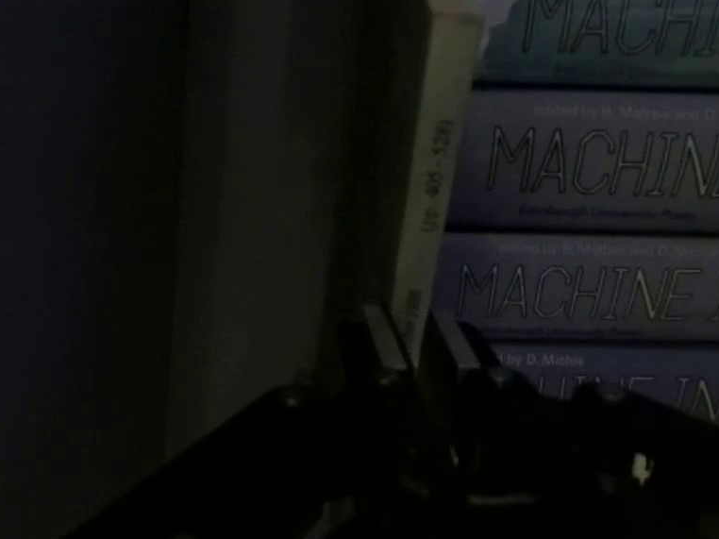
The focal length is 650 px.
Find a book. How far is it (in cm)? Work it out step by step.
Position in the image: (583, 159)
Endpoints: (672, 230), (674, 93)
Span in pixels = sqrt((674 - 672)^2 + (230 - 93)^2) = 137 px
True span: about 4.1 cm
Distance = focal length * true span / span in pixels = 650 * 4.1 / 137 = 19.5 cm
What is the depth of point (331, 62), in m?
0.340
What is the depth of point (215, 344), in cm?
39.9
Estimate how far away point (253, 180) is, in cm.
36.2
